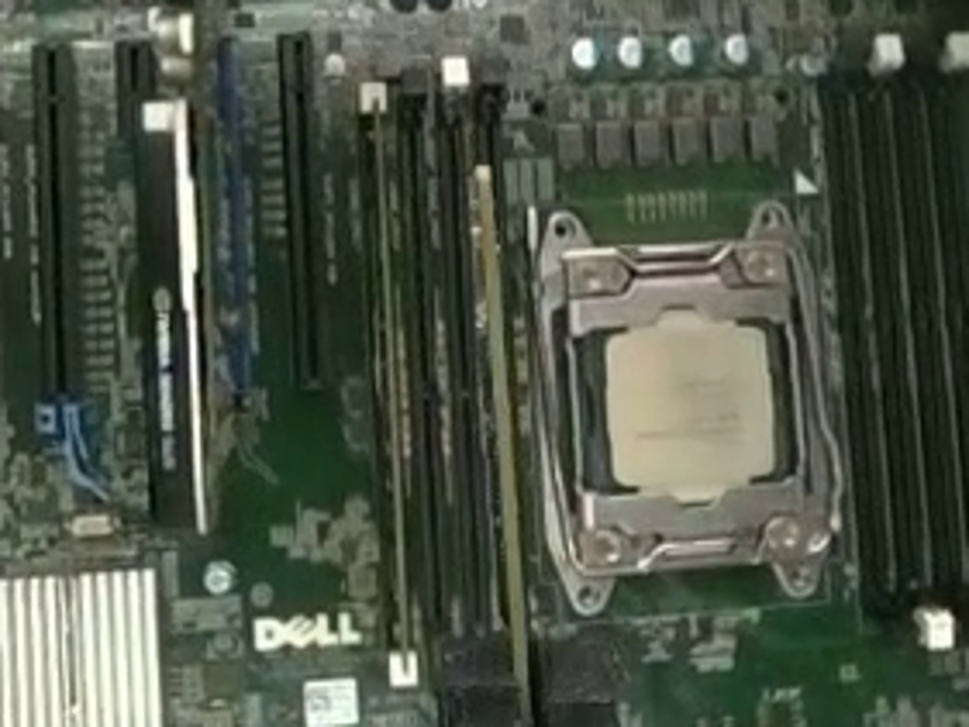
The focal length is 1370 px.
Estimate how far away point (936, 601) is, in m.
0.35
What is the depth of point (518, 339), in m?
0.35
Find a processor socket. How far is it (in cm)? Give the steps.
Position in the image: (687, 446)
Endpoints: (671, 247), (697, 566)
Span in the image = √((697 − 671)² + (566 − 247)²) = 320 px
True span ≈ 8.2 cm
Distance = focal length × true span ÷ span in the image = 1370 × 8.2 ÷ 320 = 35.1 cm
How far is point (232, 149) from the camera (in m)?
0.35
